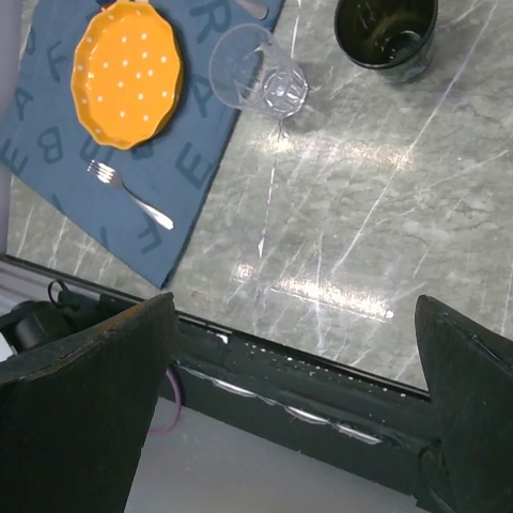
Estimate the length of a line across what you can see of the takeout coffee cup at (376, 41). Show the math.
Real span ≈ 8.3 cm
Edges: (338, 41), (433, 41)
Span in the image = 433 - 338 = 95 px
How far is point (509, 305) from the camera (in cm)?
42.3
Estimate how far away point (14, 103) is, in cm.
69.3
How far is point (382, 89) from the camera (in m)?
0.459
